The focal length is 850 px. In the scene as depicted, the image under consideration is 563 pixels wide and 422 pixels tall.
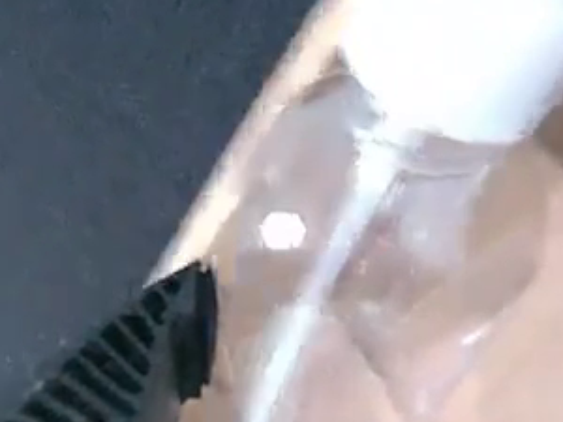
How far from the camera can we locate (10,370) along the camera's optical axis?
13.21 inches

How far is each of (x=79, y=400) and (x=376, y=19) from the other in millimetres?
57

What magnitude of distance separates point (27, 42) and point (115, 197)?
2.54 inches

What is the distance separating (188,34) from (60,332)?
13.0cm

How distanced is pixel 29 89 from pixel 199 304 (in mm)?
182

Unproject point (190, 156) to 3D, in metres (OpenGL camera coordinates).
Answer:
(-0.025, 0.015, -0.230)

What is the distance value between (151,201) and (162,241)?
0.039 ft

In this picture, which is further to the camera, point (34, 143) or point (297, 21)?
point (34, 143)

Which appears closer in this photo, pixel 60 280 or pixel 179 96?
pixel 179 96

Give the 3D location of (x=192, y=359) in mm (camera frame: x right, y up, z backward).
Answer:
(-13, -22, -125)

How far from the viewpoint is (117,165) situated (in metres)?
0.253

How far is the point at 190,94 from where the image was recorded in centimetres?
22.5

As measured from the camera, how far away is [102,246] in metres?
0.267

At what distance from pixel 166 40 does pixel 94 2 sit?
0.110 feet

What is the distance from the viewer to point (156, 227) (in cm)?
24.5

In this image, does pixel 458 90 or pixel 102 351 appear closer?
pixel 458 90

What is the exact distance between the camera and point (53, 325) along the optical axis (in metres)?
0.302

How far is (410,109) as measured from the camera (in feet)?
0.294

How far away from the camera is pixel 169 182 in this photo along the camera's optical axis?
0.237 metres

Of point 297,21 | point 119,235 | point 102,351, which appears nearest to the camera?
point 102,351

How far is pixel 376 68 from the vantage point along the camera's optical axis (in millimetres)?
90

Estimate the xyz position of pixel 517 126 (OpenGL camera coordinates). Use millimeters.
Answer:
(25, 9, -91)

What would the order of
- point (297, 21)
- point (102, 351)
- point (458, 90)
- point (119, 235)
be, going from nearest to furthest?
point (458, 90) < point (102, 351) < point (297, 21) < point (119, 235)
